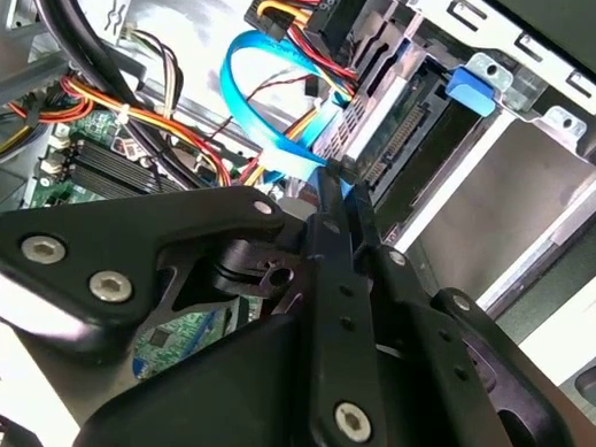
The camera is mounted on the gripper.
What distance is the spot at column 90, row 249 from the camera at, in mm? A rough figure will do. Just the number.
76
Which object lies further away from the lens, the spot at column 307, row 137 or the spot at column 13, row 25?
spot at column 307, row 137
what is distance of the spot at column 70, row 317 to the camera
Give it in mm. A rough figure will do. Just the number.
65
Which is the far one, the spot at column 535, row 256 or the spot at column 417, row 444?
spot at column 535, row 256
